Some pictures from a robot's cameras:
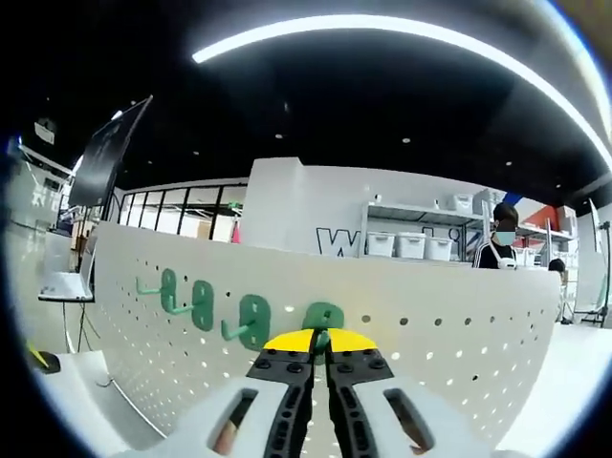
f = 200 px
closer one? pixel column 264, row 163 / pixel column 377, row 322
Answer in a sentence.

Looking at pixel column 264, row 163 and pixel column 377, row 322, what sits nearer the lens is pixel column 377, row 322.

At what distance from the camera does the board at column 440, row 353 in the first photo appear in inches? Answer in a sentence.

The distance from the camera to the board at column 440, row 353 in the first photo is 4.2in.

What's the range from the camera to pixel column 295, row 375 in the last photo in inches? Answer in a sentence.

Seen from the camera, pixel column 295, row 375 in the last photo lies at a depth of 2.4in.

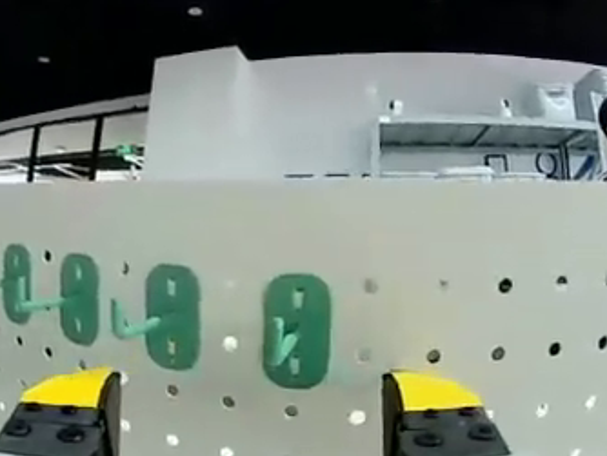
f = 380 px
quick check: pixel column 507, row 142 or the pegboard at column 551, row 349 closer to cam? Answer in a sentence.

Looking at pixel column 507, row 142 and the pegboard at column 551, row 349, what sits nearer the lens is the pegboard at column 551, row 349.

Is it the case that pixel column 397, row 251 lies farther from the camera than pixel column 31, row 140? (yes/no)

No.

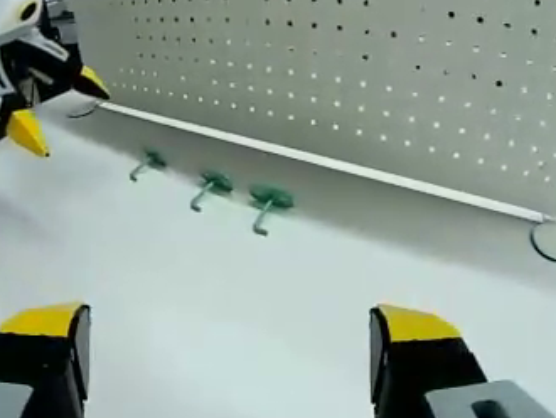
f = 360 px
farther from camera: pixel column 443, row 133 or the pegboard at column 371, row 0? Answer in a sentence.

In this photo, of pixel column 443, row 133 and the pegboard at column 371, row 0, the more distant one is pixel column 443, row 133.

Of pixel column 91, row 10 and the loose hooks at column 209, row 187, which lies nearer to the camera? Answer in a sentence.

Of the two, pixel column 91, row 10 and the loose hooks at column 209, row 187, the one nearest the camera is the loose hooks at column 209, row 187.

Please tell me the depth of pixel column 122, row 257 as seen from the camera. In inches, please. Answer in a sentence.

The estimated depth of pixel column 122, row 257 from the camera is 11.1in.

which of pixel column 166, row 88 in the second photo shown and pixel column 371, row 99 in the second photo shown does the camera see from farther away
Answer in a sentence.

Of pixel column 166, row 88 in the second photo shown and pixel column 371, row 99 in the second photo shown, the more distant from the viewpoint is pixel column 166, row 88 in the second photo shown.

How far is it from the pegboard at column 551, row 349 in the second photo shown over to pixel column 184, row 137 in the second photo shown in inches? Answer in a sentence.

The Euclidean distance from the pegboard at column 551, row 349 in the second photo shown to pixel column 184, row 137 in the second photo shown measures 110.0in.

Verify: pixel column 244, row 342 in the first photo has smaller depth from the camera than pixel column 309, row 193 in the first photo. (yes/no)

Yes.

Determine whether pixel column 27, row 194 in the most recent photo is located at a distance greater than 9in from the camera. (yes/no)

Yes.

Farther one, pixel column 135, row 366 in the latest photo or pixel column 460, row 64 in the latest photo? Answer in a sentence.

Between pixel column 135, row 366 in the latest photo and pixel column 460, row 64 in the latest photo, the object deeper in the scene is pixel column 460, row 64 in the latest photo.

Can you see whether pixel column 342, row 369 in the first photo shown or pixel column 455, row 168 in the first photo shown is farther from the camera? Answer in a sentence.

Depth comparison of pixel column 342, row 369 in the first photo shown and pixel column 455, row 168 in the first photo shown: the farther is pixel column 455, row 168 in the first photo shown.

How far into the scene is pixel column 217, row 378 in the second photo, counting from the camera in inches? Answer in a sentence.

The distance between the camera and pixel column 217, row 378 in the second photo comes out to 5.7in.

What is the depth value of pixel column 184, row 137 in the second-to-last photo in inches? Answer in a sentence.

Measured from the camera, pixel column 184, row 137 in the second-to-last photo is 104.4in away.

